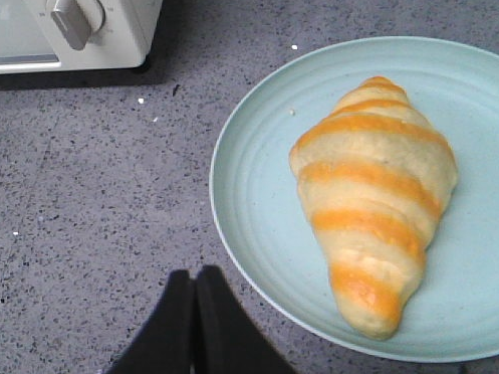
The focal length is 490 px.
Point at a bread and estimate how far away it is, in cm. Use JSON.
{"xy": [376, 197], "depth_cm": 23.6}
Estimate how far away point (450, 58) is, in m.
0.31
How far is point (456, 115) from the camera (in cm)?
30.0
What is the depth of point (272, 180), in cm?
30.1
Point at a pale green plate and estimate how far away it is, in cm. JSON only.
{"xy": [258, 183], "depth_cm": 30.1}
